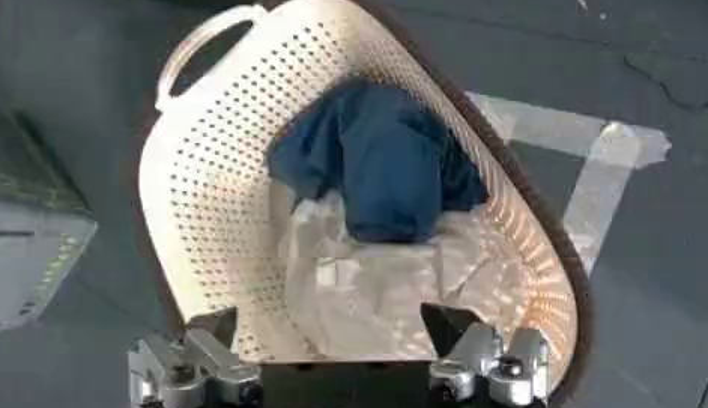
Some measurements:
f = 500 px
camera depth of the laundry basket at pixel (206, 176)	57.5 cm
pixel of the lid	lid not visible
